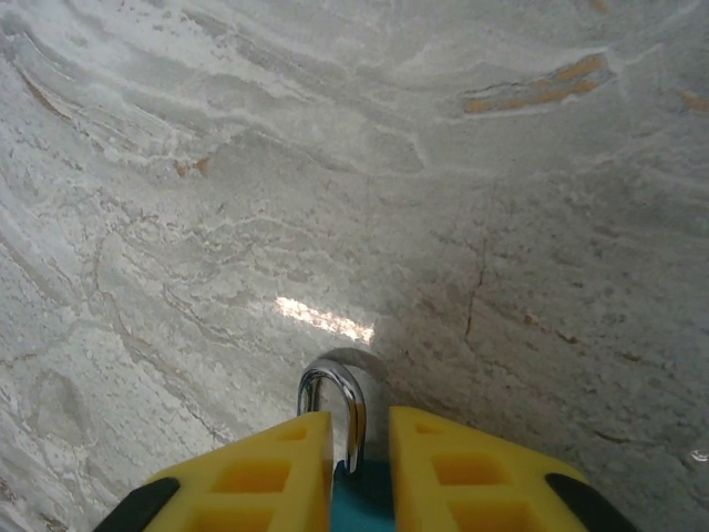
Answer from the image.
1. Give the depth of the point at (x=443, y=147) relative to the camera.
~0.084 metres
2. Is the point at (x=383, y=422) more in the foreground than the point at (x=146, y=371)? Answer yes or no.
Yes
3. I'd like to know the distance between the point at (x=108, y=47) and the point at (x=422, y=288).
~0.104 metres
